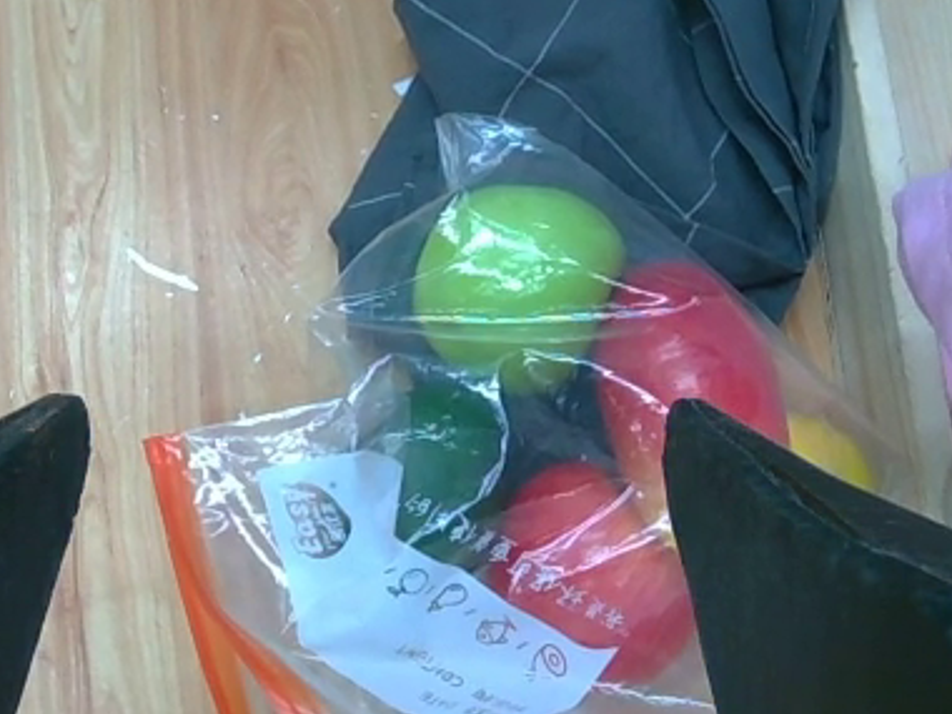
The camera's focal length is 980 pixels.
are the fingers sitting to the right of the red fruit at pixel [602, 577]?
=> No.
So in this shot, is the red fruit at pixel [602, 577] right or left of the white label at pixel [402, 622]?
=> Right.
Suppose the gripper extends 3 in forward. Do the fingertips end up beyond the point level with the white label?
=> Yes.
